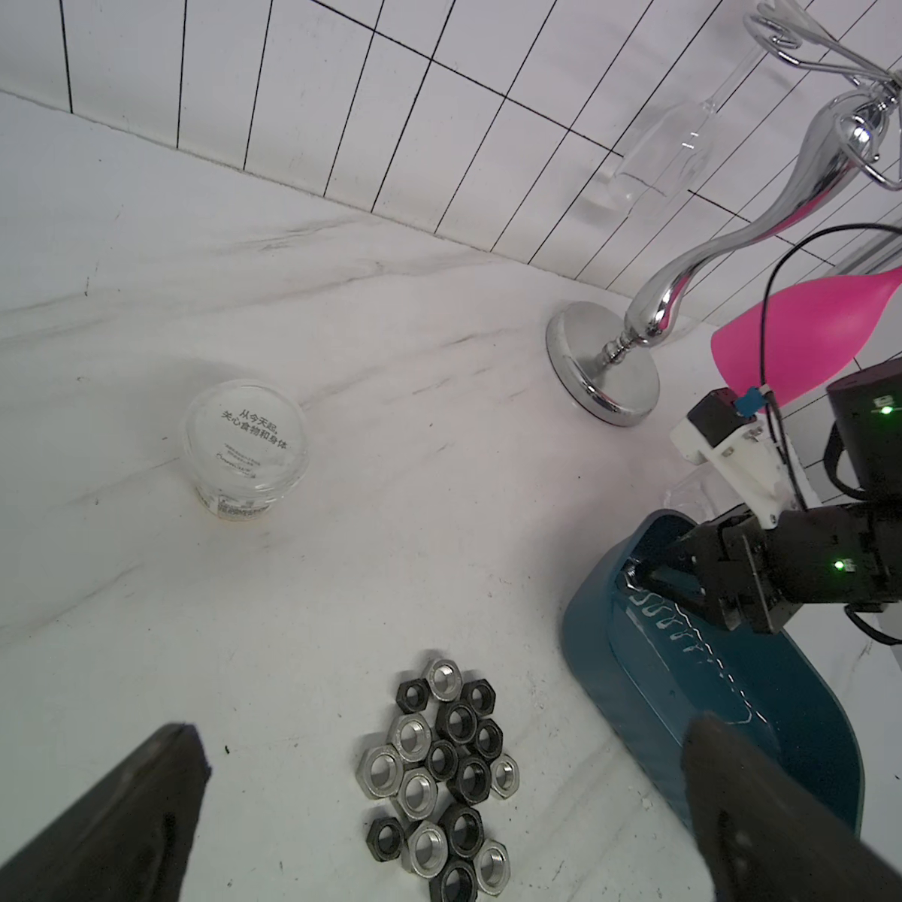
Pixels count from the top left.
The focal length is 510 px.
### Left/right offset of the teal storage box at (588, 663) with respect to the end effector in mm? Leave out the unit. Use signs: + is left.
-115

